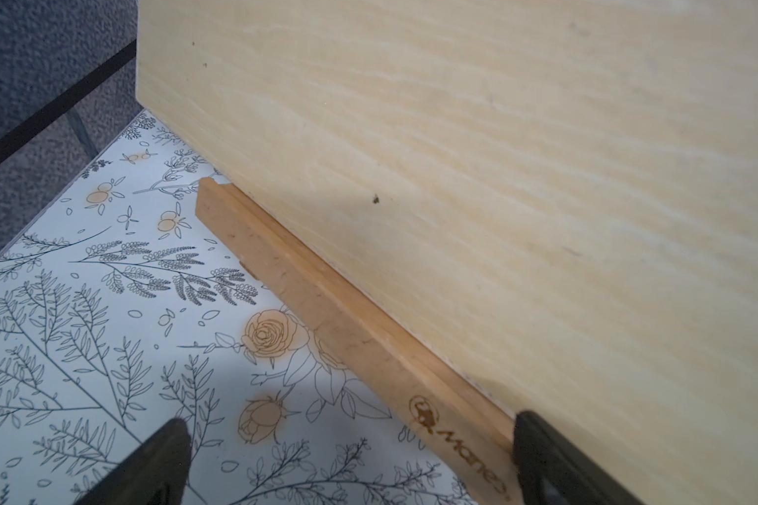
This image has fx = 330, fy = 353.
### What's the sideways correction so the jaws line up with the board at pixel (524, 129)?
Around 47 millimetres right.

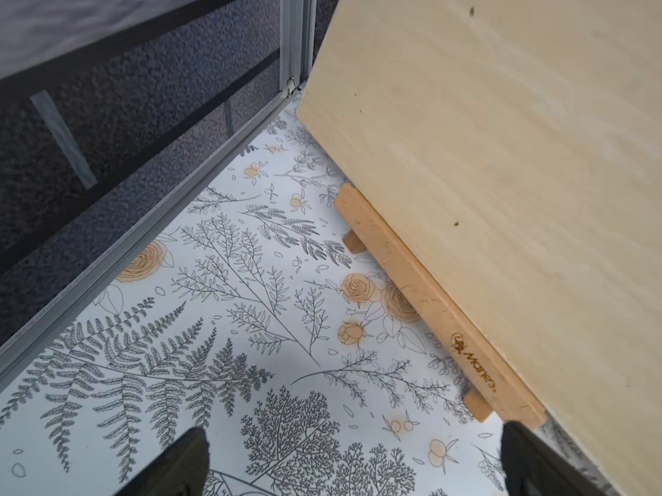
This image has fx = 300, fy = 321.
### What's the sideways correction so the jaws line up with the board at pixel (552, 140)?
Around 102 millimetres right.

